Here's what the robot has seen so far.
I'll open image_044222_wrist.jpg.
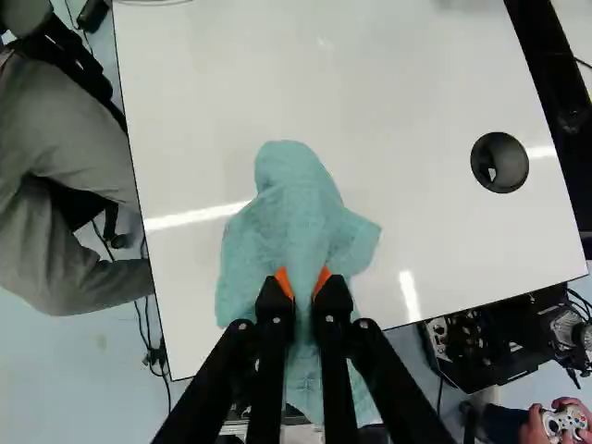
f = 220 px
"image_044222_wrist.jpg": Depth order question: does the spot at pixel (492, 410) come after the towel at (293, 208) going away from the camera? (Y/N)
Y
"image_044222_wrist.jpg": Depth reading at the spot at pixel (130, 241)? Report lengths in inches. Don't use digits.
Forty-one inches
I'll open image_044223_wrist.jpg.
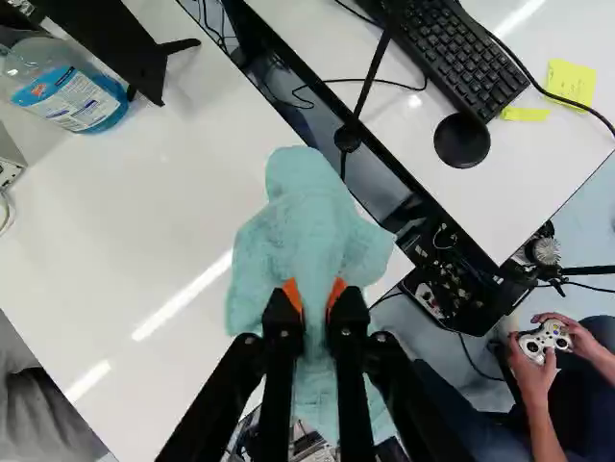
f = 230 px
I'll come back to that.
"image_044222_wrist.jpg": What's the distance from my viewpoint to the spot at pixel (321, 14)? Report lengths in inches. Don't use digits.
Twelve inches
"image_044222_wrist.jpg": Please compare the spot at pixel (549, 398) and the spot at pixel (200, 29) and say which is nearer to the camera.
The spot at pixel (200, 29)
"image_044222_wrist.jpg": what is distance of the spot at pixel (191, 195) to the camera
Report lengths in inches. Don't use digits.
Eleven inches
